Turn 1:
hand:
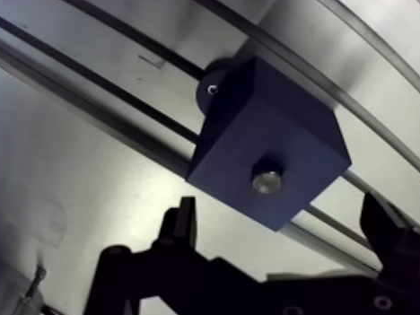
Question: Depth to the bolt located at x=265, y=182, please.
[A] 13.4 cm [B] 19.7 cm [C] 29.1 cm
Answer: B

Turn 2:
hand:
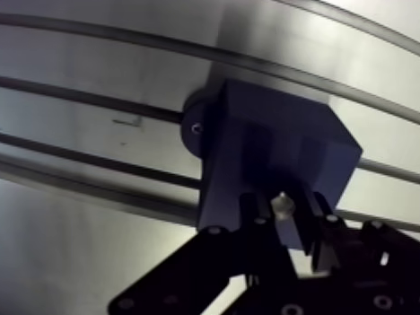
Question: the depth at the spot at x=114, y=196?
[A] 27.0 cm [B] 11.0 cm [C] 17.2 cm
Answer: A

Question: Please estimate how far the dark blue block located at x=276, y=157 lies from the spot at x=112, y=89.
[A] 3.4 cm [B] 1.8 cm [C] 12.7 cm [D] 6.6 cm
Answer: C

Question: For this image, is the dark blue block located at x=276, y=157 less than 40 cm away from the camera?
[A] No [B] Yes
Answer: B

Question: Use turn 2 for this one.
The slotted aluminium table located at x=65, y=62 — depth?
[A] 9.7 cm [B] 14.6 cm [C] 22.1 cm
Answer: C

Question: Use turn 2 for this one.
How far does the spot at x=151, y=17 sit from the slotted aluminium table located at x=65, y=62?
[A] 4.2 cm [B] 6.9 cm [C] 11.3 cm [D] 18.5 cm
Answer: B

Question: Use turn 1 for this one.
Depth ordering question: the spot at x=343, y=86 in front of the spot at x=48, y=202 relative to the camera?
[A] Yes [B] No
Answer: A

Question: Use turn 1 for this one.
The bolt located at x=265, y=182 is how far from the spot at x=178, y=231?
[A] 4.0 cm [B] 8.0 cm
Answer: B

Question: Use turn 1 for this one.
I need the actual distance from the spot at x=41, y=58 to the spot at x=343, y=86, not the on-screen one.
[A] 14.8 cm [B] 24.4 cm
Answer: B

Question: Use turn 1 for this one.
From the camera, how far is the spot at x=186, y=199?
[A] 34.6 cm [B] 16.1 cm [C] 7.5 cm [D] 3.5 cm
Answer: B

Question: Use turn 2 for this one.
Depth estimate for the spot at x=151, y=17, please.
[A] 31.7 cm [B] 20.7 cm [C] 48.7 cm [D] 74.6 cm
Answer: B

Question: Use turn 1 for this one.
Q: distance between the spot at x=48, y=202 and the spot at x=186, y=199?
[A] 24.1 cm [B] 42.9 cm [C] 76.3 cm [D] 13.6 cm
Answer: A

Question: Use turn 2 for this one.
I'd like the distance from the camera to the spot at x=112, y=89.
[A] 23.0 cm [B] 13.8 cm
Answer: A

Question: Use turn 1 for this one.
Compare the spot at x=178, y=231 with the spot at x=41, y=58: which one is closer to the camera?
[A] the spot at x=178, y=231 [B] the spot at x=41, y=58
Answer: A

